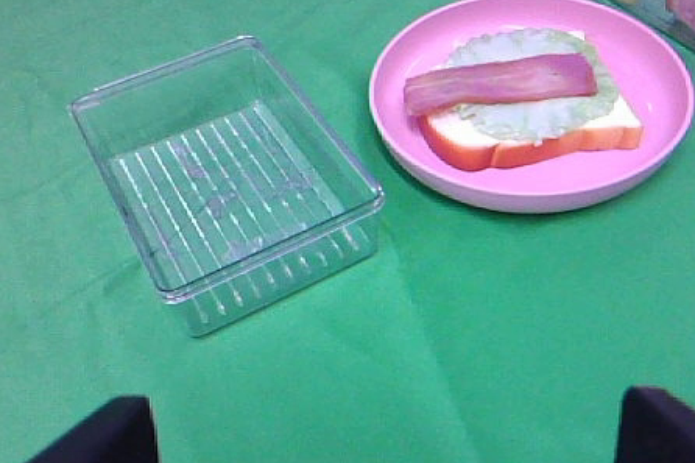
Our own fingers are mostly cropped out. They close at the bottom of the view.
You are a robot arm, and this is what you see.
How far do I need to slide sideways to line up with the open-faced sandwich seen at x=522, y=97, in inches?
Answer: Right by 3.8 in.
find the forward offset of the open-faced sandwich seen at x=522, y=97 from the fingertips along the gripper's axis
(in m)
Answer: Roughly 0.403 m.
